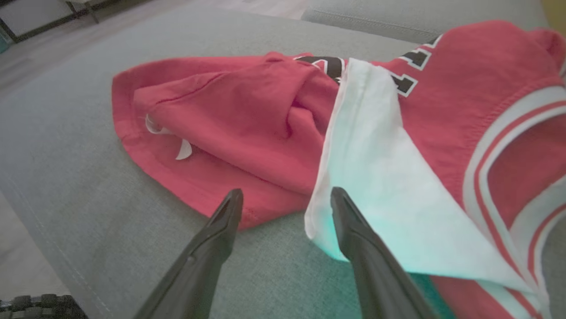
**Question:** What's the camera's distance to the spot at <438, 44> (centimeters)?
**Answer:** 13.9 centimeters.

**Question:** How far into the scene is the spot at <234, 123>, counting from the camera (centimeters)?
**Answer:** 16.0 centimeters.

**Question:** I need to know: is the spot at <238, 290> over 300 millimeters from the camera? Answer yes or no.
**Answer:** No.

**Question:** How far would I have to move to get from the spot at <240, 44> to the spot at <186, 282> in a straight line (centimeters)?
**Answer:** 34.0 centimeters.

